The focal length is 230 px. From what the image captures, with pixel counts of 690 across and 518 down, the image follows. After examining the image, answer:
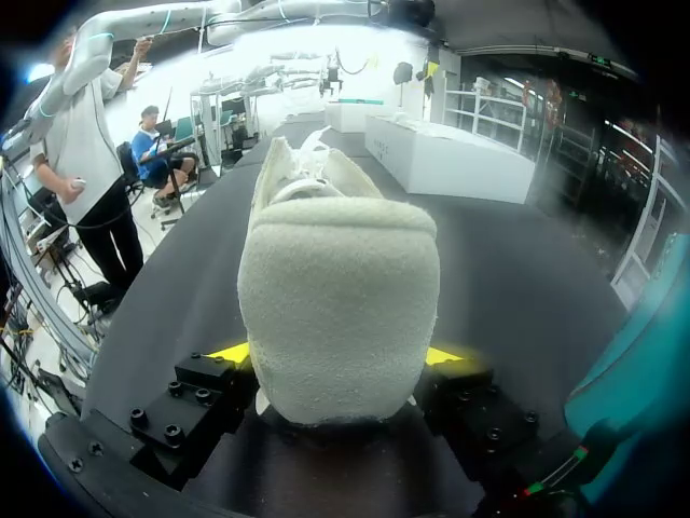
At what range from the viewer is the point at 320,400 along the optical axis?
7.9cm

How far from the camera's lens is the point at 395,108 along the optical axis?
34.89 inches

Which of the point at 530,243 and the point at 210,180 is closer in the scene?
the point at 530,243

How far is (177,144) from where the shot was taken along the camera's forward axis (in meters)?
1.418

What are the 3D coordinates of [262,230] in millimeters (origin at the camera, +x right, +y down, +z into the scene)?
(-24, -10, 68)

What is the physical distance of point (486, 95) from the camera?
96.28 inches

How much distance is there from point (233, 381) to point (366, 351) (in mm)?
53

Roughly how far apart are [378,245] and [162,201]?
2839 mm

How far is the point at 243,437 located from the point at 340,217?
12.8 cm

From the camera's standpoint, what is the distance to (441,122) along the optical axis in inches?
151.46

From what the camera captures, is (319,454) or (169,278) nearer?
(319,454)

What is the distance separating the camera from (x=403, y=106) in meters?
3.660

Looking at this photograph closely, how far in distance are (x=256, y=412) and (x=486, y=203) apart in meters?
0.434

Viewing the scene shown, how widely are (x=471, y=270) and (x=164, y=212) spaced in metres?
2.911

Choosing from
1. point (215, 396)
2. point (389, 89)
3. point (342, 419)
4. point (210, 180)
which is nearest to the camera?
point (215, 396)

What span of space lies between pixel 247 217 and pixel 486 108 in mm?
4499

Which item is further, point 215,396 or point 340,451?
point 340,451

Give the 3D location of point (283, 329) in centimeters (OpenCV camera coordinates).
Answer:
(-1.8, 2.2, 7.2)

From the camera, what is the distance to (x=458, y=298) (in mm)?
175

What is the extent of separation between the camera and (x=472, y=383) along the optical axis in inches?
2.65

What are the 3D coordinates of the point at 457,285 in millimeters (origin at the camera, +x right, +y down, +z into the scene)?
(109, 21, 186)

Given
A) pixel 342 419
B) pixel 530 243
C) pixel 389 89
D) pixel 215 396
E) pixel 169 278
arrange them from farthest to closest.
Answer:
pixel 389 89 > pixel 530 243 > pixel 169 278 > pixel 342 419 > pixel 215 396

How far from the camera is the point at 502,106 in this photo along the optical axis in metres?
2.400
